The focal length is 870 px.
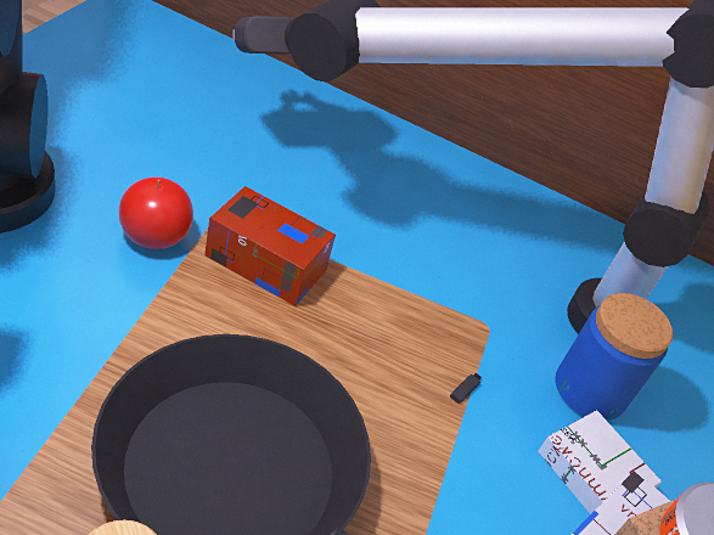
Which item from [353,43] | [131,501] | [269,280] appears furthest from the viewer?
[269,280]

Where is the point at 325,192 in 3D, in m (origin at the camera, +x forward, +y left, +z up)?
(1.078, 0.039, 0.093)

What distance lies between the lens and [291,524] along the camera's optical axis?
75.6 cm

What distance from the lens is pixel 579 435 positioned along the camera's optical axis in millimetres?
861

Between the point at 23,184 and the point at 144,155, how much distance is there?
0.548ft

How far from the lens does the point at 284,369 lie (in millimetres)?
841

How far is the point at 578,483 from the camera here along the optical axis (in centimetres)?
83.5

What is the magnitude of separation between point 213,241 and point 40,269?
17.9 cm

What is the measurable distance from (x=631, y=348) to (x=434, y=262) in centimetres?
27.5

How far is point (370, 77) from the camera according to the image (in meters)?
1.207

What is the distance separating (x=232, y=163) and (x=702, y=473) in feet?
2.098

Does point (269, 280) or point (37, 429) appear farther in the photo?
point (269, 280)

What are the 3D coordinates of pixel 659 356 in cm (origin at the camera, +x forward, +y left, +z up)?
(85.4, -29.7, -8.7)

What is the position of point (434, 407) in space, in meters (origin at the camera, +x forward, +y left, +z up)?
(0.882, -0.079, -0.142)

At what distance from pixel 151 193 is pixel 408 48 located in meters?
0.307

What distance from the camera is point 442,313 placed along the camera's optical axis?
0.977 metres

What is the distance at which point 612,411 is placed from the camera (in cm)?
90.0

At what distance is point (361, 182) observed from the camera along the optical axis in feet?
3.631

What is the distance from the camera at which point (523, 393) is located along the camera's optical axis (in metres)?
0.921

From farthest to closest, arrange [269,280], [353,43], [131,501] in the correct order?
[269,280] → [353,43] → [131,501]

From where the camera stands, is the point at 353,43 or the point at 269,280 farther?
the point at 269,280

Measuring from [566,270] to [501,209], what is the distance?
4.70 inches
